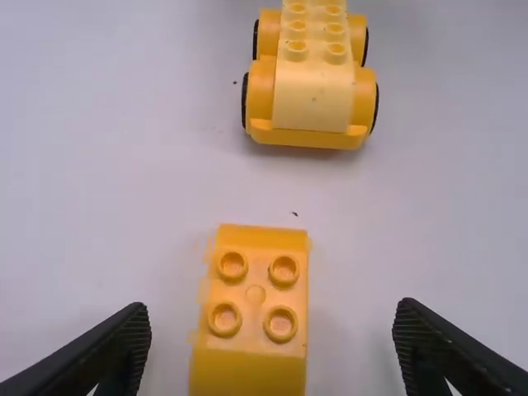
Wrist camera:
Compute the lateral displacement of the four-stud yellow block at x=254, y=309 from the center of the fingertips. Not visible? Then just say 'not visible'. Just about 5 millimetres left.
